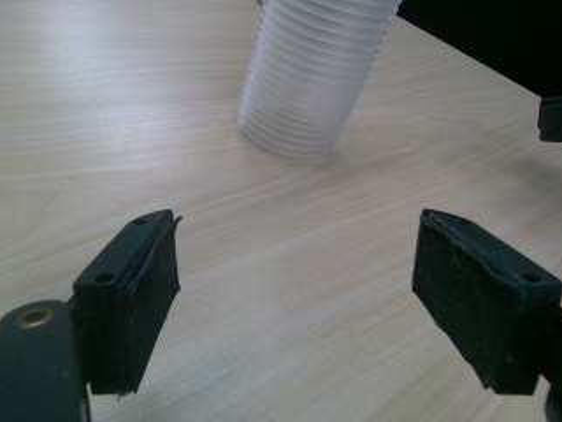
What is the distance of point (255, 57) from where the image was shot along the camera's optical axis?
212mm

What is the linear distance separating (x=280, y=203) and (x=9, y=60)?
19.8 centimetres

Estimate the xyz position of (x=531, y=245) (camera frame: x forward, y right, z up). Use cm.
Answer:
(25.0, 15.8, -2.2)

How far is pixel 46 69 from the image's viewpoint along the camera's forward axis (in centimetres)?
23.8

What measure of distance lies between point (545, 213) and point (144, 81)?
302 millimetres

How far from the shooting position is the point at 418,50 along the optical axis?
0.509m

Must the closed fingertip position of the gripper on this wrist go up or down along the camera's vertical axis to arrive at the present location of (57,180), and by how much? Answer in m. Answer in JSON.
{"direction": "up", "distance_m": 0.022}

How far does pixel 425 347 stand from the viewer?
0.168 m

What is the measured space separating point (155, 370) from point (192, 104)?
7.14 inches

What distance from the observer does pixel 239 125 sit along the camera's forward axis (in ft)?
0.790

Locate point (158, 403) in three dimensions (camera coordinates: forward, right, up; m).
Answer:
(0.121, -0.040, -0.063)

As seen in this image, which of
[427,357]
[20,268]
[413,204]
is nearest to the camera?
[20,268]

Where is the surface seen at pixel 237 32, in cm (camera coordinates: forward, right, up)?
(37.8, -4.4, 17.8)

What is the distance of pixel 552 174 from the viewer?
338 mm

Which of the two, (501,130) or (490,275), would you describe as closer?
(490,275)

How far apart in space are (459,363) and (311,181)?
0.120 meters

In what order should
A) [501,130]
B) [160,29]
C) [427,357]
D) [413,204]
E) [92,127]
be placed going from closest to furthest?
[427,357] → [92,127] → [413,204] → [160,29] → [501,130]

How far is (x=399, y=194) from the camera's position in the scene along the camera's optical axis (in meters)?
0.249

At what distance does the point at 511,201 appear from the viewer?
0.935 feet

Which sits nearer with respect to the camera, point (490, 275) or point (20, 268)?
point (490, 275)

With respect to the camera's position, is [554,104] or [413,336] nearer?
[413,336]

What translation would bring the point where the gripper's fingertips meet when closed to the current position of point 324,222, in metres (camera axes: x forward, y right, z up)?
(0.094, 0.020, 0.001)

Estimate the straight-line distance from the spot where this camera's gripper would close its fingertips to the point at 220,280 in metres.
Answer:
0.060

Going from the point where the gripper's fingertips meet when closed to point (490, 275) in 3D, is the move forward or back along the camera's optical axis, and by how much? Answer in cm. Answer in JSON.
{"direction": "back", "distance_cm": 4.0}

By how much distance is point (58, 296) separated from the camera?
0.445 ft

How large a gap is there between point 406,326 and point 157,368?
10.9cm

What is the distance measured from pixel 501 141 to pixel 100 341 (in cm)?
38.6
